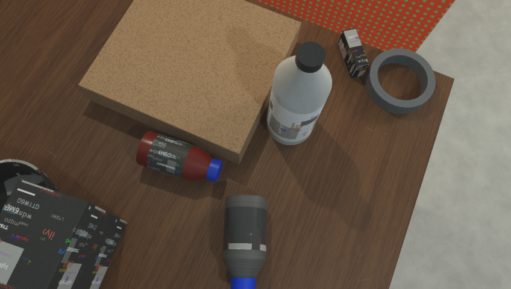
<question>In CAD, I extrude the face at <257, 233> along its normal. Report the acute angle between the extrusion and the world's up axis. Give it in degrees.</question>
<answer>35°.</answer>
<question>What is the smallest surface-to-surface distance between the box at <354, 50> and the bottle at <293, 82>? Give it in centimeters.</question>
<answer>8.9 centimetres.</answer>
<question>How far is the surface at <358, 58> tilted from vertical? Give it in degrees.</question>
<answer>89°.</answer>
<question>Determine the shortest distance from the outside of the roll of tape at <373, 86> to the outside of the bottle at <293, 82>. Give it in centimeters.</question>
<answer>9.8 centimetres.</answer>
